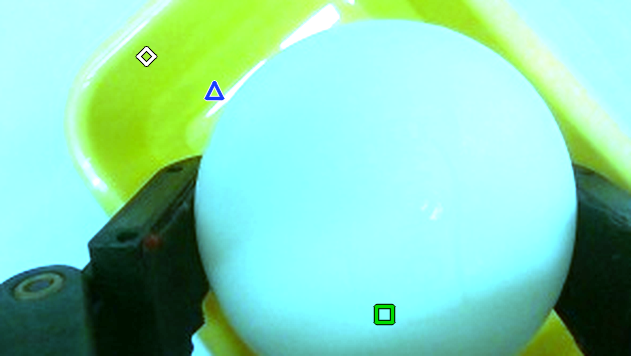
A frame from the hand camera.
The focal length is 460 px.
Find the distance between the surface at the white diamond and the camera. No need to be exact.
4 in
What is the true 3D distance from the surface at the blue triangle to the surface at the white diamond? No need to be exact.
1 in
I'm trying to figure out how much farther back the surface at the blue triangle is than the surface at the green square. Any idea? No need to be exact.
3 in
